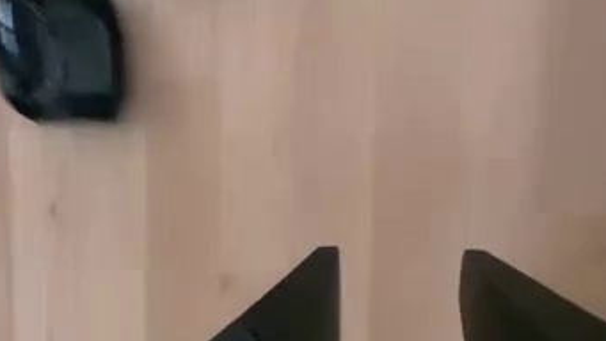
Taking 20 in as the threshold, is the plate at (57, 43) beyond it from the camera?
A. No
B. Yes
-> A
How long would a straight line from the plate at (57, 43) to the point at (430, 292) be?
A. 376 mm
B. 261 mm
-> B
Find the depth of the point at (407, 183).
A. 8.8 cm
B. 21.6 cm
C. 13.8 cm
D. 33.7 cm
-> D
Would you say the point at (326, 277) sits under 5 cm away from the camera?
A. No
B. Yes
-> A
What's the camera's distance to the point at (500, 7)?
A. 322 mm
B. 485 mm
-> A
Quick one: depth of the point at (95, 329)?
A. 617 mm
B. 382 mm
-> B
